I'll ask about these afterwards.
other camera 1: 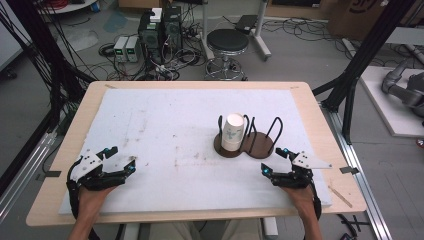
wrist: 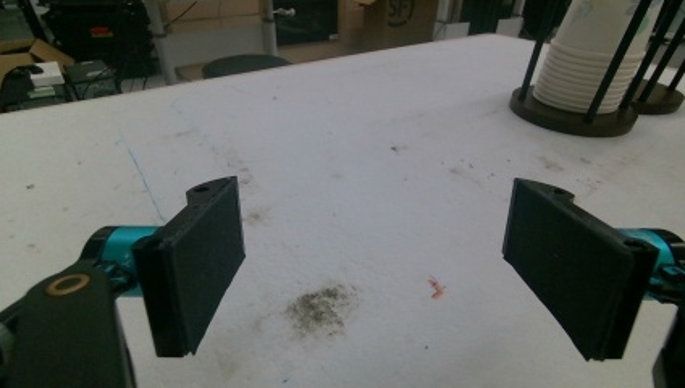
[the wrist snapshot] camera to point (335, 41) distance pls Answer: Point (335, 41) sits about 259.9 cm away.
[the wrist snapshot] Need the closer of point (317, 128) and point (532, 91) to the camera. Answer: point (317, 128)
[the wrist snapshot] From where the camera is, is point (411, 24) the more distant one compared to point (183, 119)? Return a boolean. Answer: true
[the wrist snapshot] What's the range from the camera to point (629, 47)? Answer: 26.1 cm, roughly.
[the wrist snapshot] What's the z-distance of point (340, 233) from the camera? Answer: 18.9 cm.
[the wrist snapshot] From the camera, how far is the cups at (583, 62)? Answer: Somewhere near 29.1 cm.
